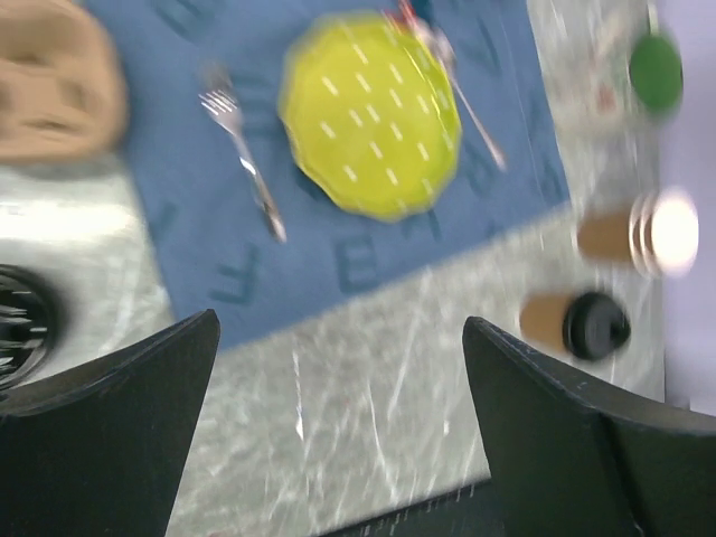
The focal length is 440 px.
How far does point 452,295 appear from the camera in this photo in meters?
0.506

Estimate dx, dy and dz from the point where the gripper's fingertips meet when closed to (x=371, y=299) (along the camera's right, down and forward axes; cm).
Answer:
(2.2, 1.2, 31.2)

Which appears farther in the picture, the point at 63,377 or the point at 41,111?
the point at 41,111

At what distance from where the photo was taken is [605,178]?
0.615 m

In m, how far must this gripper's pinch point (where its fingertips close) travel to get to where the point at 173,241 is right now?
0.270

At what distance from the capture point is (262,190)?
40.4 centimetres

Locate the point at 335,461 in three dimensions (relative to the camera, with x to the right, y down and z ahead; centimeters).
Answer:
(-2.2, 19.6, 44.9)

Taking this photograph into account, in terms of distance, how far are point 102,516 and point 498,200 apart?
0.512 metres

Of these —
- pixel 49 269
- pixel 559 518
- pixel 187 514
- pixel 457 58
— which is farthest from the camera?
pixel 457 58

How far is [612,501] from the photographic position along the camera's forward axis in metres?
0.064

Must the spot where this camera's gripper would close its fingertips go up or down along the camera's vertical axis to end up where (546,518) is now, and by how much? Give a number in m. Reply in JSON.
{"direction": "down", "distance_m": 0.030}

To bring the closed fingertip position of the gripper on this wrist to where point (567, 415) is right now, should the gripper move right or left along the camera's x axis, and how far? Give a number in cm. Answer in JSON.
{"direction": "right", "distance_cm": 4.3}

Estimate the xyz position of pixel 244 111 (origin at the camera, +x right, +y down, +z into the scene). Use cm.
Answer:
(-10.2, -14.5, 39.5)

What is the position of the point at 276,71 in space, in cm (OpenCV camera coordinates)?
(-7.4, -18.7, 40.6)

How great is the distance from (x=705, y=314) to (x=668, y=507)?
78.7 cm

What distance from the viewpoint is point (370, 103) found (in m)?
0.444

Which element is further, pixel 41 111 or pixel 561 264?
pixel 561 264

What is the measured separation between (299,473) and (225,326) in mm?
169

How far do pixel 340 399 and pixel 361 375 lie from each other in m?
0.033

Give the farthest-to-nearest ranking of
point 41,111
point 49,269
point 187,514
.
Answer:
1. point 187,514
2. point 49,269
3. point 41,111

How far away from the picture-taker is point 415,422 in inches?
19.27

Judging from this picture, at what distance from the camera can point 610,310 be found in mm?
468

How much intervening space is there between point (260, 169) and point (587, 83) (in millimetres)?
395

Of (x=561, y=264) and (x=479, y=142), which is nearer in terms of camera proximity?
(x=479, y=142)

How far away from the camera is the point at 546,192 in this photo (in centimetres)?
56.1

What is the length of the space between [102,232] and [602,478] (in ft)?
1.263

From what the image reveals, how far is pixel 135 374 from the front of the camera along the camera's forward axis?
9.5 cm
